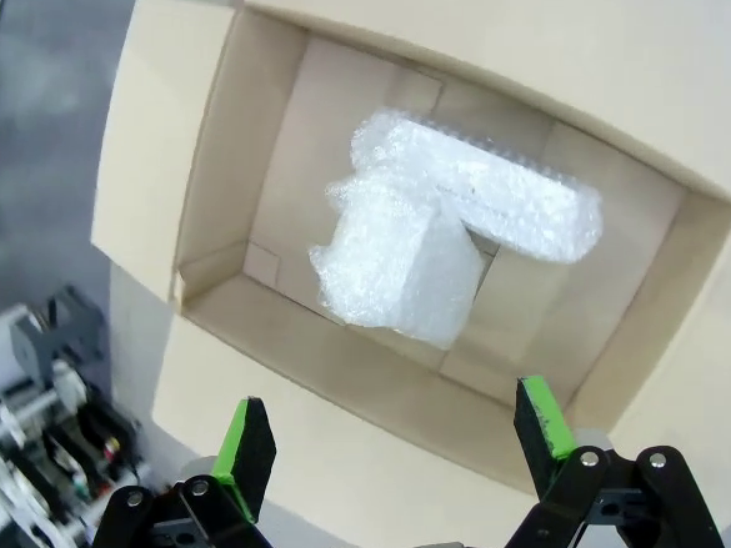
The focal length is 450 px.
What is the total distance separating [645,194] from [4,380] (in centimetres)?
282.2

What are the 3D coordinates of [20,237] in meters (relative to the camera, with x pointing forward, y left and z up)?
(2.055, 1.972, 0.205)

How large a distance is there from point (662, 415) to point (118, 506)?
1.025 ft

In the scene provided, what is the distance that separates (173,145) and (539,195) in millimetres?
262

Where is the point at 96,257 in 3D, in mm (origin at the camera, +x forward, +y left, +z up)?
(1837, 1239, 74)

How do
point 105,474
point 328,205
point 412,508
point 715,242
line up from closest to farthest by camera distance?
point 715,242, point 412,508, point 328,205, point 105,474

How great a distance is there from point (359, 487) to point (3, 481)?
2.494 m

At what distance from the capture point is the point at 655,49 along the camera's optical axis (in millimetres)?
188

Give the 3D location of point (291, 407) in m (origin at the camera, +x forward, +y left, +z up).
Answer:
(0.342, 0.058, -0.105)

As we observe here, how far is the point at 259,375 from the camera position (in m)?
0.346

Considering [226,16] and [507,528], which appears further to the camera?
[507,528]

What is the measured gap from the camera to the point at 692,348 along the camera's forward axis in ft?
0.768

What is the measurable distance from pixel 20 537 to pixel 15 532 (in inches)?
1.90

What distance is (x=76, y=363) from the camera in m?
2.048

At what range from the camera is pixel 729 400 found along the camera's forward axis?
0.220 metres

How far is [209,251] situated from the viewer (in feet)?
1.261

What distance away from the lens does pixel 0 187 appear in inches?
79.23

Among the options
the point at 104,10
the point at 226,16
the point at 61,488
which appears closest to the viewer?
the point at 226,16

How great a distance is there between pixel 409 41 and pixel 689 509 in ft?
0.821

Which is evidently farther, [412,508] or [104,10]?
[104,10]

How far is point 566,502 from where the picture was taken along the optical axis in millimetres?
78

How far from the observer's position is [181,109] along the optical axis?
301 mm

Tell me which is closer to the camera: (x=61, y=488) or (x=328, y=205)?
(x=328, y=205)
